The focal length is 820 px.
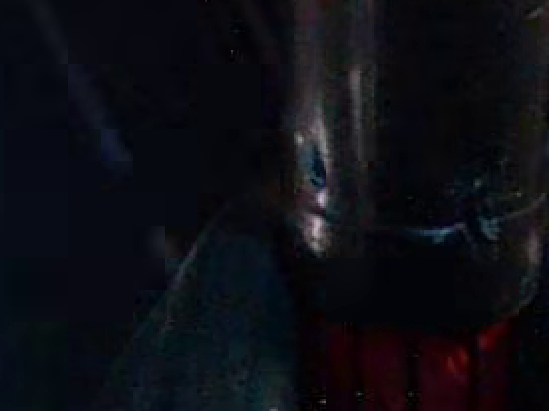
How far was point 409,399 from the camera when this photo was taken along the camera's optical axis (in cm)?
7.0

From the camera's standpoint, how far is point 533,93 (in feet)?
0.202

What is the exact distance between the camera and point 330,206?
0.066 meters

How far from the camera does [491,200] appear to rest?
6.3 centimetres

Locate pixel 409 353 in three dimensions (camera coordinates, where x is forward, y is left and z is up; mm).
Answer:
(68, -11, -12)

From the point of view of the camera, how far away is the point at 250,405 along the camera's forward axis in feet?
0.206

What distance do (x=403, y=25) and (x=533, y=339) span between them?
0.093 feet

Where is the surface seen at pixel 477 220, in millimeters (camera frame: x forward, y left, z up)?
(63, -16, -1)

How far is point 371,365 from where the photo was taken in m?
0.069

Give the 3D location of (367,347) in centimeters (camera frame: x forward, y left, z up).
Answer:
(6.9, -0.8, -1.2)

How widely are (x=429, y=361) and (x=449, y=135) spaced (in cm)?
1.9

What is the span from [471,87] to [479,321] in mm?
19

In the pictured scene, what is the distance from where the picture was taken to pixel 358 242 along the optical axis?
6.6 cm

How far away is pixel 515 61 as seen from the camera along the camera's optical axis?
60mm

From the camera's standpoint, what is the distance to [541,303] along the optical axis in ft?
0.221

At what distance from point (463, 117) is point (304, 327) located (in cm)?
2.4
